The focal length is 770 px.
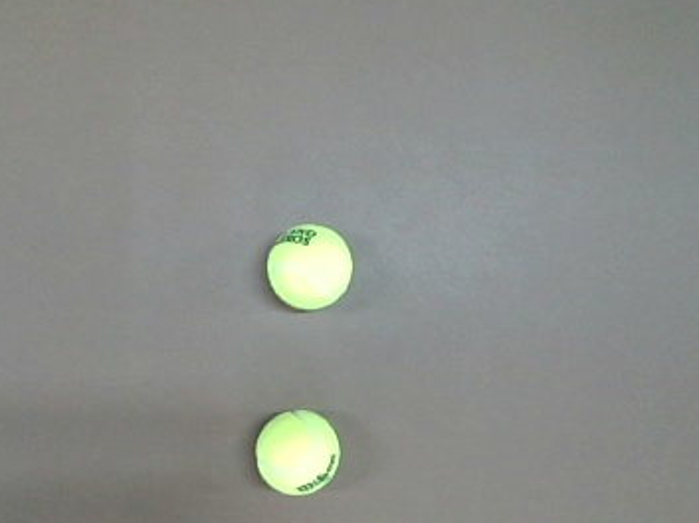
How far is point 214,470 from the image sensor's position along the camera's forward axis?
63.1cm

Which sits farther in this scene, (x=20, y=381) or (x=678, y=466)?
(x=678, y=466)

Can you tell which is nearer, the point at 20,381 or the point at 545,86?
the point at 20,381

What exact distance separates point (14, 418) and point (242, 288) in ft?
0.728

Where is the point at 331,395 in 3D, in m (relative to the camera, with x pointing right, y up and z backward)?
(-0.016, -0.114, -0.645)

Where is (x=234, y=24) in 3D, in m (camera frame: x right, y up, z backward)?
(-0.097, 0.196, -0.649)

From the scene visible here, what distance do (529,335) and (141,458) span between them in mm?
346

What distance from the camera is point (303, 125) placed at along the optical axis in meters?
0.653

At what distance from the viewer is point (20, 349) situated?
0.617 m

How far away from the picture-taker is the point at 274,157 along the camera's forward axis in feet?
2.128

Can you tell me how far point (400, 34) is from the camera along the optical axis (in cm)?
66.4

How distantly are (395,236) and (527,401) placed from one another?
181 mm

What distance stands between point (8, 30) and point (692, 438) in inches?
26.57

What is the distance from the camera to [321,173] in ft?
2.141

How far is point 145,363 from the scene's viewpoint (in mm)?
629

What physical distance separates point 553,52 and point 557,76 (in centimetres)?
2.0

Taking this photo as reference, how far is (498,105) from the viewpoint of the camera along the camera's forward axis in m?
0.671

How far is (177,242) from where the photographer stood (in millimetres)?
637

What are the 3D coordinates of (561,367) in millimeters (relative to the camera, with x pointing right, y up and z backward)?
(180, -91, -667)

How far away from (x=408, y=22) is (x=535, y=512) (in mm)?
429
